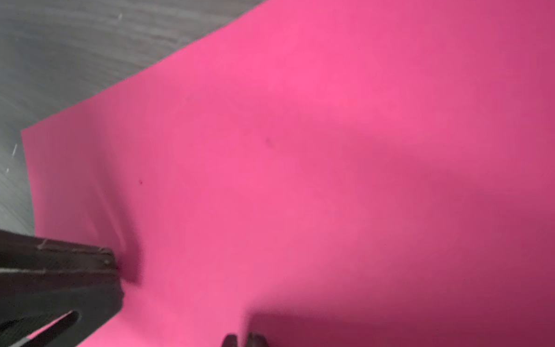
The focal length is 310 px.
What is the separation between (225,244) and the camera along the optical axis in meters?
0.10

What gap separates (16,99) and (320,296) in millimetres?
182

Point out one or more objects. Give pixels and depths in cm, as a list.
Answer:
- paper (402, 122): 7.2 cm

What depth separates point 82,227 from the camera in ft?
0.45

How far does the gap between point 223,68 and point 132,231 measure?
7.1 cm

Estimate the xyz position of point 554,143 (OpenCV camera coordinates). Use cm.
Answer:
(5.0, -0.5, 6.1)

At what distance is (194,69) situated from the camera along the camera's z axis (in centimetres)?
9.6

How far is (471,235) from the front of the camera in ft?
0.23

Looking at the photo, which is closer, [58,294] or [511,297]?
[511,297]

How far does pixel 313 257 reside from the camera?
86mm

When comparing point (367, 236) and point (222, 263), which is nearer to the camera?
point (367, 236)

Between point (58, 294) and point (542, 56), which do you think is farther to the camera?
point (58, 294)

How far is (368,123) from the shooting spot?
0.07 metres

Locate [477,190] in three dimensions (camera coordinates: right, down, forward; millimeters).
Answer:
(41, 3, 68)

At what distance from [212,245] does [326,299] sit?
1.54 inches

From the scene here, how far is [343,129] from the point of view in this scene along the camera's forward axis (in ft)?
0.26

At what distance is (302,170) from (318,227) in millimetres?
15

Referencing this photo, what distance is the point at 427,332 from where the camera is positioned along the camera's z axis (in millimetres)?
75
